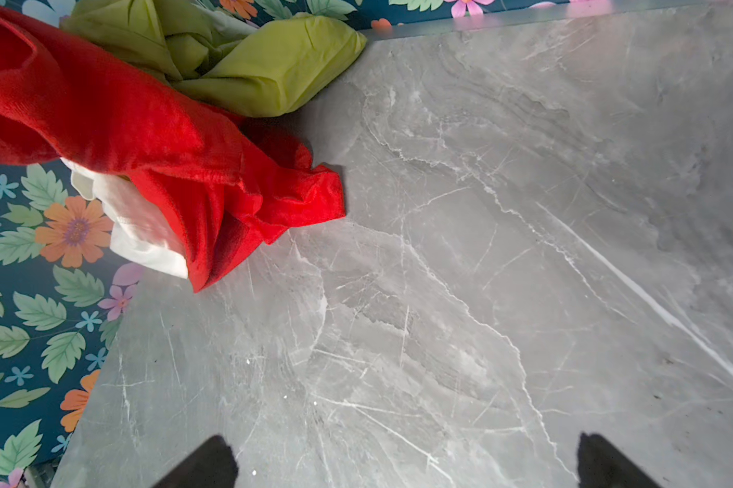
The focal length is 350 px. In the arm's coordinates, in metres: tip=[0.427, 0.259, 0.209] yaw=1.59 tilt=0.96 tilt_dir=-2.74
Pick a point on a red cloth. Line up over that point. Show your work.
Red cloth: at (13, 91)
Where the gripper would land: (524, 423)
Offset right in the picture ≈ -0.231 m
Offset up in the picture ≈ 0.175 m
Picture right, in the arm's axes = (cos(yaw), sin(yaw)) = (cos(1.59), sin(1.59)) = (-0.019, 1.000)
Picture up, in the arm's axes = (-sin(yaw), cos(yaw)) = (-1.000, -0.019)
Move = offset right * picture right + offset up * picture up = -0.231 * (-0.019, 1.000) + 0.175 * (-1.000, -0.019) = (-0.171, -0.234) m
Target = tip + move = (0.427, 0.259) + (-0.171, -0.234) = (0.256, 0.025) m
Distance to move = sqrt((-0.171)^2 + (-0.234)^2) = 0.290 m
Already lined up (within 0.02 m)? 0.290 >= 0.02, so no
